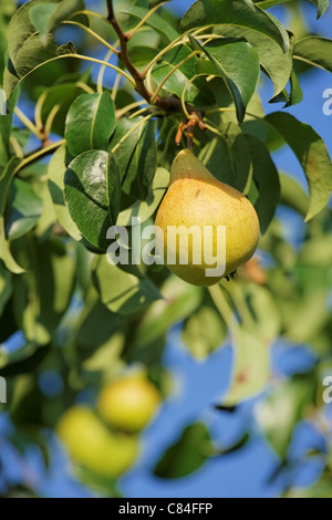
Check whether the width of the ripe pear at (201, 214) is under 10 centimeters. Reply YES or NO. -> YES.
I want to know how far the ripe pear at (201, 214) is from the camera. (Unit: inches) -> I'd say 29.5 inches.
